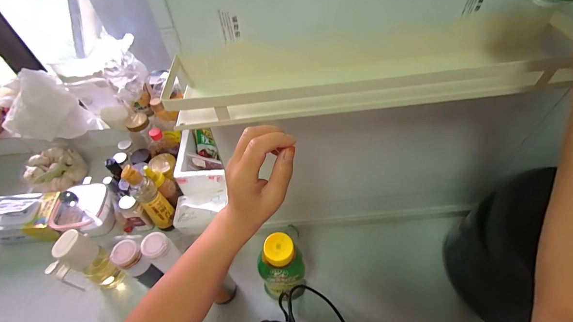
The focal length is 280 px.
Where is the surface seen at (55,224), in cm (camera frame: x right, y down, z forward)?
(-61.2, 16.9, 70.4)

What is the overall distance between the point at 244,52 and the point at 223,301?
1.789 feet

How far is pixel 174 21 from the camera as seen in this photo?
330 mm

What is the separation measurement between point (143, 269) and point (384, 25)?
64.5 centimetres

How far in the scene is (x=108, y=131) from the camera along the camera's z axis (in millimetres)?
960

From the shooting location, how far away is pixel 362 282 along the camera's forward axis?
66.8 cm

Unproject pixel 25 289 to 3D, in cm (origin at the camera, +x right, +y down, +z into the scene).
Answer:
(-67.2, 33.1, 68.0)

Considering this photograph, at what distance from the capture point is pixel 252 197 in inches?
10.92

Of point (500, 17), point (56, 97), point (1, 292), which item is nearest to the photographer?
point (500, 17)

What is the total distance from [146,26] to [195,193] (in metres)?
0.51

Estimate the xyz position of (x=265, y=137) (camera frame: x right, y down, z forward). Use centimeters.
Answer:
(-2.1, -2.2, 26.1)

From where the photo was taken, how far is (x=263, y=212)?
0.29 metres

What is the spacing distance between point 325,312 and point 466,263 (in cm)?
31.1

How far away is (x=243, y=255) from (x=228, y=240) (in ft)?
1.37

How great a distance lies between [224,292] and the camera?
2.036 feet

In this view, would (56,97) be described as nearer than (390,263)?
No

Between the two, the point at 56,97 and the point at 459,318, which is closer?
the point at 459,318

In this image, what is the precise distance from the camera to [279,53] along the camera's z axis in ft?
1.32

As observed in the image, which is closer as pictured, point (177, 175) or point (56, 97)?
point (177, 175)

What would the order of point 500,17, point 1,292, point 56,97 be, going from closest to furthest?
point 500,17 → point 1,292 → point 56,97

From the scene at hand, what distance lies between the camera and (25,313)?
0.66 meters

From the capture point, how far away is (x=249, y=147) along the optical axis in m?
0.26

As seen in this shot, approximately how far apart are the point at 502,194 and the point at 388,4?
0.42 metres
